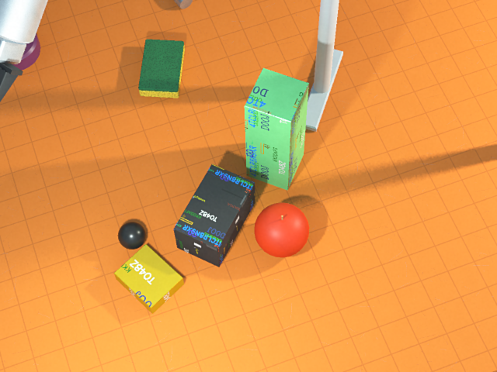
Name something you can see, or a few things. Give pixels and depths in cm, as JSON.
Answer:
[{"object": "box", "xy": [149, 278], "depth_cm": 143.5}, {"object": "sponge", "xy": [161, 68], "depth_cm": 161.0}]

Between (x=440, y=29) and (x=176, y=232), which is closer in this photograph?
(x=176, y=232)

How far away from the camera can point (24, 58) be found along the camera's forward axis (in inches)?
63.60

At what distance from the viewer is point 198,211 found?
4.712 ft

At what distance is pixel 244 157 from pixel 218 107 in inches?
4.12

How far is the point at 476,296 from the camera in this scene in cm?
144.4

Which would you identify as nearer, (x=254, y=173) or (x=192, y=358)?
(x=192, y=358)

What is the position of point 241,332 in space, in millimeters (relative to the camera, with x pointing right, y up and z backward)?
(-11, -216, -1423)

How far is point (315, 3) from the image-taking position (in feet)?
5.570

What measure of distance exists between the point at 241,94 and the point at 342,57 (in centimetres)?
18.5

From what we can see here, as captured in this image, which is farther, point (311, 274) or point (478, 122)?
point (478, 122)

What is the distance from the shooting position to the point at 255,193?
152.8cm

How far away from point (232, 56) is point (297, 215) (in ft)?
1.166

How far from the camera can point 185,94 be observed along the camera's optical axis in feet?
5.296

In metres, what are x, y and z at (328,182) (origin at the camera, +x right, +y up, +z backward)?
(0.126, 0.006, -1.535)

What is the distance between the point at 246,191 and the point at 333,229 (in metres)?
0.154

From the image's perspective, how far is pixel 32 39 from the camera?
1185mm

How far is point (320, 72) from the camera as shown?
1546 mm
